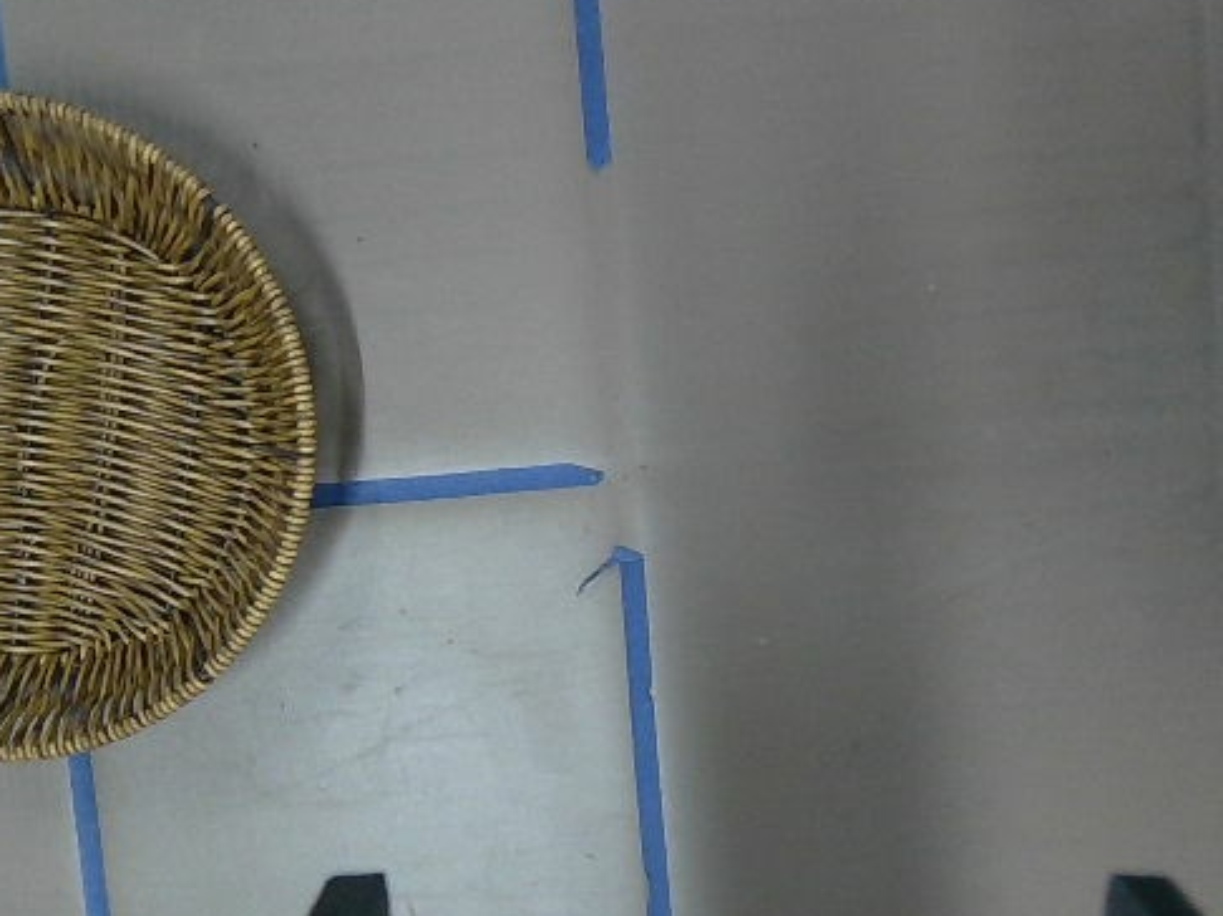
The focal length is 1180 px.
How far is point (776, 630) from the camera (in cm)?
47.8
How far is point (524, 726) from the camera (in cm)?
48.4
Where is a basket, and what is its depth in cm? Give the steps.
Location: (84, 325)
Edge pixels: (64, 104), (64, 753)
Span in pixels = 753 - 104 = 649 px
Real span ~ 24.2 cm
Depth = focal length * real span / span in pixels = 1180 * 24.2 / 649 = 44.0 cm
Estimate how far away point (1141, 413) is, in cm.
46.4
